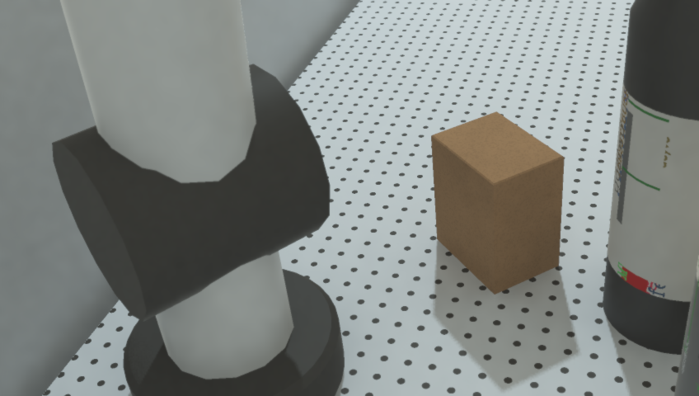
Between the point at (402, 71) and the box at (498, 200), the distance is 331 mm.
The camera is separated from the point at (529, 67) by 759 mm.
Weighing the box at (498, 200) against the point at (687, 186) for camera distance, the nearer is the point at (687, 186).
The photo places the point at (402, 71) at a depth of 779 mm.
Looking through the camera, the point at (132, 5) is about 303 mm away.
